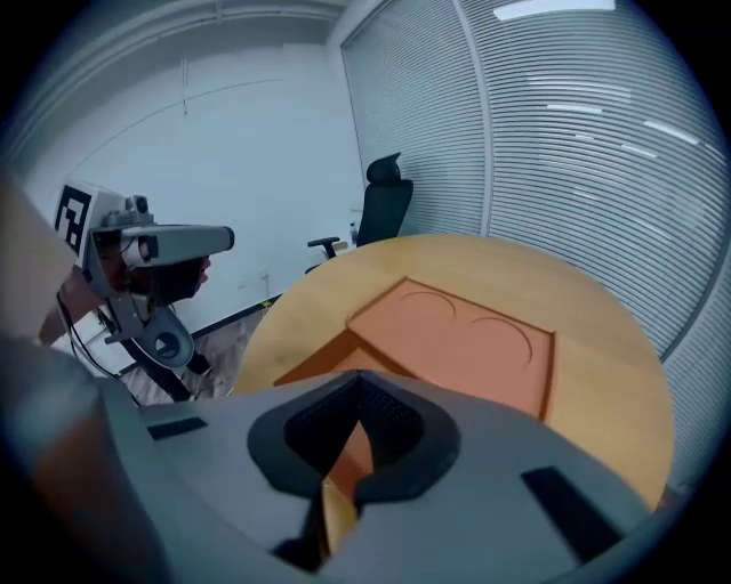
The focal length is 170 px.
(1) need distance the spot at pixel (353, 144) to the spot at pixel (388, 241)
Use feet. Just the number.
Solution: 4.2
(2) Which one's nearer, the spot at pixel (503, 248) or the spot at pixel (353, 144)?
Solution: spot at pixel (503, 248)
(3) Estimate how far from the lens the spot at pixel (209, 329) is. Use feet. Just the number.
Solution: 4.9
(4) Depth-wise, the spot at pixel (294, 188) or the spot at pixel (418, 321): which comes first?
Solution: spot at pixel (418, 321)
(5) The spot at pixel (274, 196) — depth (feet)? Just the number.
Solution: 4.5
